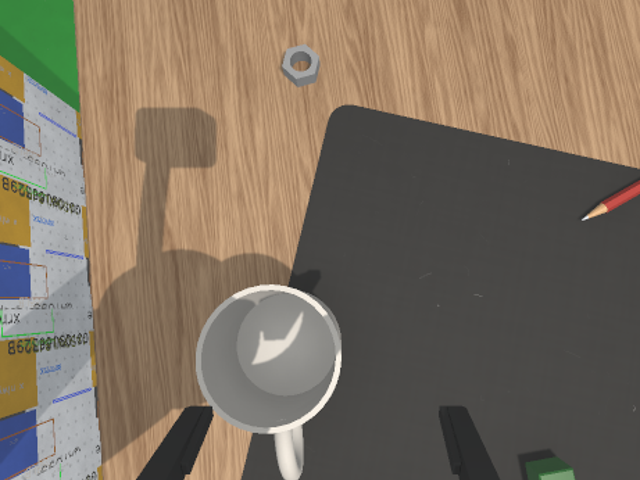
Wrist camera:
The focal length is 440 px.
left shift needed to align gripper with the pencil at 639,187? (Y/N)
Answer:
N
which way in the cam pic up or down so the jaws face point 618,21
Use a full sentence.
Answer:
In the wrist camera frame, the gripper points at point 618,21 by going up.
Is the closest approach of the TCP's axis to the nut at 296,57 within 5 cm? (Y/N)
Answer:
N
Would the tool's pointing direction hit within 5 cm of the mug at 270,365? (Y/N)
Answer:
N
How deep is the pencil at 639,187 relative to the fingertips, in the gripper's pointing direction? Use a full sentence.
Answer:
The approach depth from the fingertips to the pencil at 639,187 is about 21.8 cm.
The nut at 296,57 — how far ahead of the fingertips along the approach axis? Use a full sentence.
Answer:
Ignoring sideways offset, the nut at 296,57 is ahead of the fingertips along the gripper's pointing direction by 26.4 cm.
